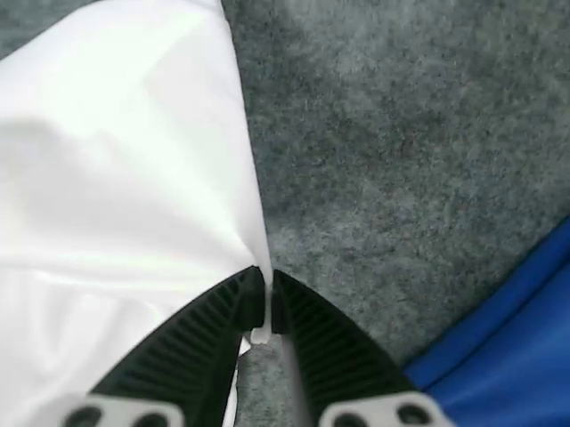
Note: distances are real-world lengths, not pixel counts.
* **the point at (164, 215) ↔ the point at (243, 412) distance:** 4.6 inches.
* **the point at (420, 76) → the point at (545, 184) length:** 2.9 inches.
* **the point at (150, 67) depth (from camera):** 6.0 inches.
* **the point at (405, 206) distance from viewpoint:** 7.0 inches.
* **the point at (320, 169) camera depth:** 6.8 inches.
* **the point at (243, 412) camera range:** 8.3 inches.
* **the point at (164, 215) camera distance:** 6.5 inches.
